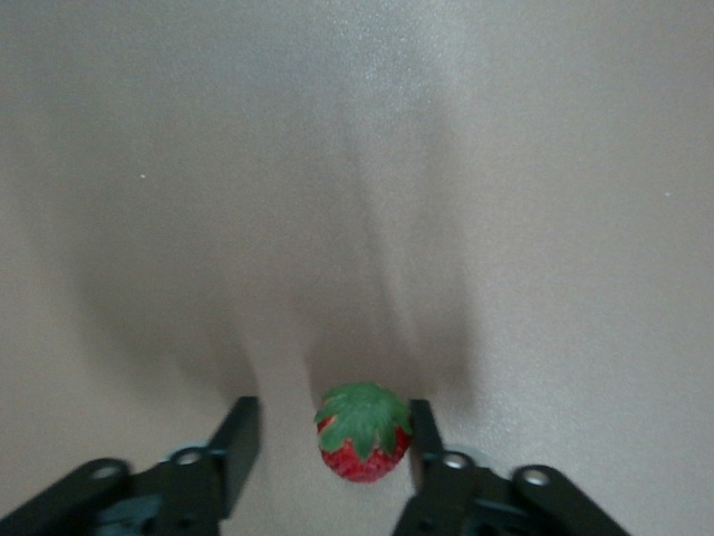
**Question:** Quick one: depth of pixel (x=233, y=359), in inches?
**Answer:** The depth is 6.2 in.

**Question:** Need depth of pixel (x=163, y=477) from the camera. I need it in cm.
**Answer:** Pixel (x=163, y=477) sits about 10.8 cm away.

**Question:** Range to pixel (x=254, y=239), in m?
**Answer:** Maybe 0.153 m.

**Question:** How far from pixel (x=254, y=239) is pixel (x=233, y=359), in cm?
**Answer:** Best guess: 4.4 cm.

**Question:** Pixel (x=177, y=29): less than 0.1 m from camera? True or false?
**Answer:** false

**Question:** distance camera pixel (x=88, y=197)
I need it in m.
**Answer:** 0.155 m.

